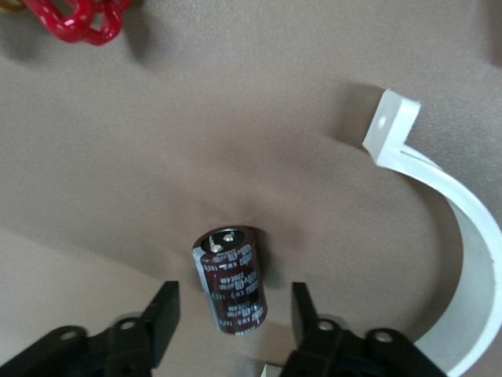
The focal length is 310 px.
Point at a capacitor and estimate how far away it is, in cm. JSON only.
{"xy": [231, 283], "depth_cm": 14.0}
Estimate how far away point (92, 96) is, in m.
0.141
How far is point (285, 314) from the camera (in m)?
0.181
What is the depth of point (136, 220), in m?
0.165
